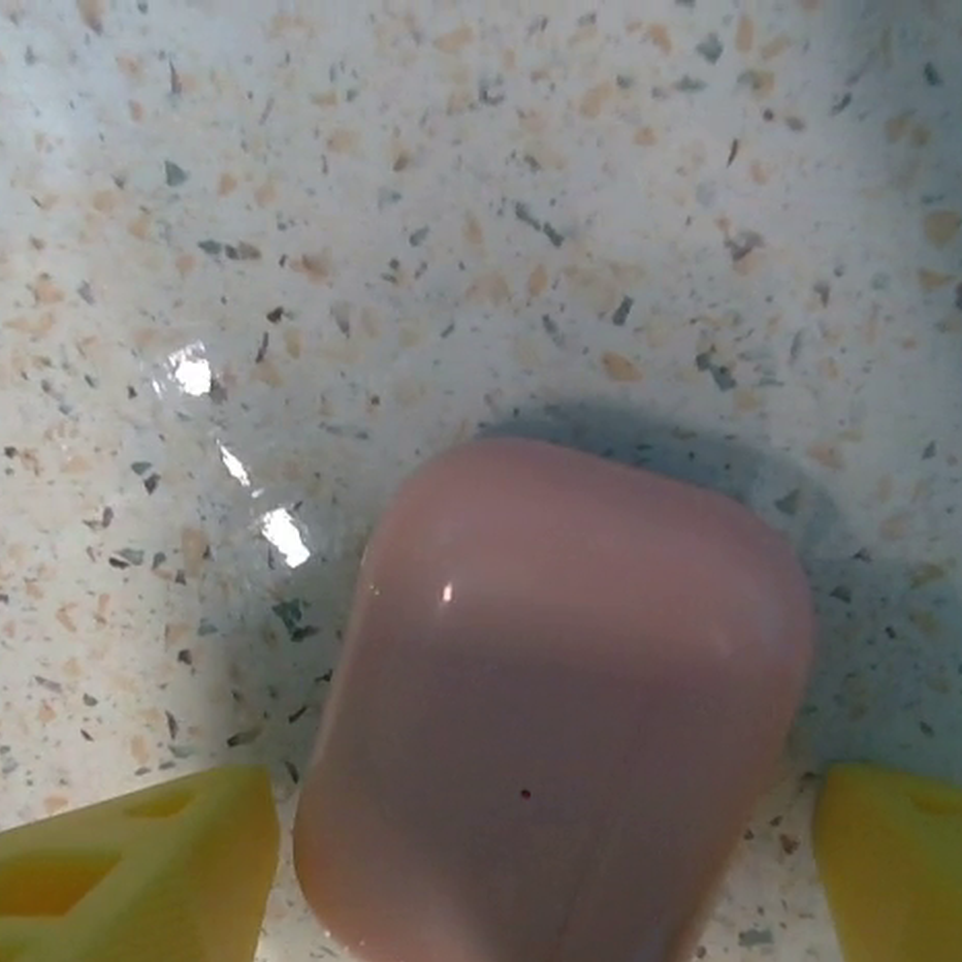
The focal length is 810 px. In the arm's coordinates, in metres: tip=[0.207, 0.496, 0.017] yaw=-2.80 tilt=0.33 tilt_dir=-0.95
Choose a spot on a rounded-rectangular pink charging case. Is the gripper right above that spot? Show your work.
Rounded-rectangular pink charging case: at (562, 713)
Where the gripper would land: (545, 803)
Error right in the picture ≈ 0.003 m
Error up in the picture ≈ 0.017 m
Picture right, in the arm's axes = (cos(yaw), sin(yaw)) = (cos(-2.80), sin(-2.80)) = (-0.942, -0.335)
Picture up, in the arm's axes = (-sin(yaw), cos(yaw)) = (0.335, -0.942)
Move = error right × picture right + error up × picture up = 0.003 × (-0.942, -0.335) + 0.017 × (0.335, -0.942) = (0.003, -0.017) m
Target = tip + move = (0.207, 0.496) + (0.003, -0.017) = (0.210, 0.479) m
Length of the move = √(0.003² + (-0.017)²) = 0.017 m
Lined up (within 0.02 m)? 0.017 < 0.02, so yes
